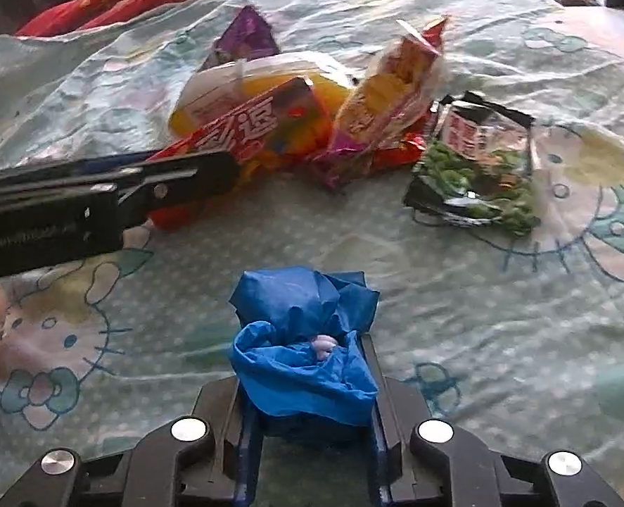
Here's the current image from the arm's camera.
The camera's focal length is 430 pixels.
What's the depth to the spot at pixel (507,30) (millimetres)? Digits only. 249
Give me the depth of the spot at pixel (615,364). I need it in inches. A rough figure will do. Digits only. 4
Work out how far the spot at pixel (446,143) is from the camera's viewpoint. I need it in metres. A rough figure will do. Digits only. 0.17
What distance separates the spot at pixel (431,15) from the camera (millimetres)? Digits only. 285
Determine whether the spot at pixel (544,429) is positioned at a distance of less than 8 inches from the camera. Yes.
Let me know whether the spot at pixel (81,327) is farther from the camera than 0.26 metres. No.
